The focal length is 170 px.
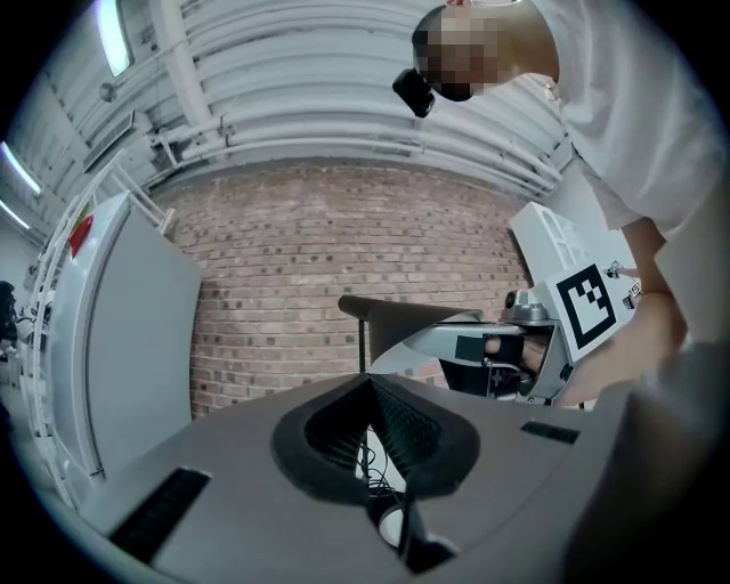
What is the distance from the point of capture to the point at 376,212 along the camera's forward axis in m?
1.029

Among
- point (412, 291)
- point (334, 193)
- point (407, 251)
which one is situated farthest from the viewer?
point (334, 193)

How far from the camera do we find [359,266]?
88.4 centimetres

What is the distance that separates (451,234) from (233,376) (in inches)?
58.06

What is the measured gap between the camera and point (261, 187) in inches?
39.64

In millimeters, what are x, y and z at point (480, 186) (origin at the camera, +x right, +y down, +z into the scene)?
(1137, -1002, 1367)

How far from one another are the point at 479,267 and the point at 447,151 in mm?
1069

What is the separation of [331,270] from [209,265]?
724mm

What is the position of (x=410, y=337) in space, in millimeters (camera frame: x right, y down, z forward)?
(42, 47, 155)

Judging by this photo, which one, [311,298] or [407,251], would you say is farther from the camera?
[407,251]

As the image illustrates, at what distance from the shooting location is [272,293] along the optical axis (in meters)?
0.777

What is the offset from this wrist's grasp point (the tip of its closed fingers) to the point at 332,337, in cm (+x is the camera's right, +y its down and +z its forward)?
(-15.8, 17.0, 63.8)

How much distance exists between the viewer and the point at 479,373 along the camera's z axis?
14.8 centimetres

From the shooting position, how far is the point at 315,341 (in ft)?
2.402

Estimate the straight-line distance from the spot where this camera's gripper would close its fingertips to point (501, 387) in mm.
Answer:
140

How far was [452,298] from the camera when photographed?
0.891 meters

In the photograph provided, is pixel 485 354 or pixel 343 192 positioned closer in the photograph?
pixel 485 354

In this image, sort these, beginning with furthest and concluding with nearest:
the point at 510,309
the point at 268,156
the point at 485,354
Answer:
the point at 268,156 > the point at 510,309 > the point at 485,354

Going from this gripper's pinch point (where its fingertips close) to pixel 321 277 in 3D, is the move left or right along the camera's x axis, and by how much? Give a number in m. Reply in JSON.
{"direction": "left", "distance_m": 0.230}

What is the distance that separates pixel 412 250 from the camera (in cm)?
96.2

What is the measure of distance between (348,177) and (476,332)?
1328mm

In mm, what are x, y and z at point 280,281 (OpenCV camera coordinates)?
(-427, -32, 803)

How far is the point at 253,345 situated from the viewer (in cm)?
68.7

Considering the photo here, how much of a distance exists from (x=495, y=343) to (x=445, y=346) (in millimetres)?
42

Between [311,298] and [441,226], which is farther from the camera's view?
[441,226]

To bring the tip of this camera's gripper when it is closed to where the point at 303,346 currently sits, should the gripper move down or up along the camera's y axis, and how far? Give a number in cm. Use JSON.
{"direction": "down", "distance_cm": 20.9}

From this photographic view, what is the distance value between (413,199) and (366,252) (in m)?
0.594
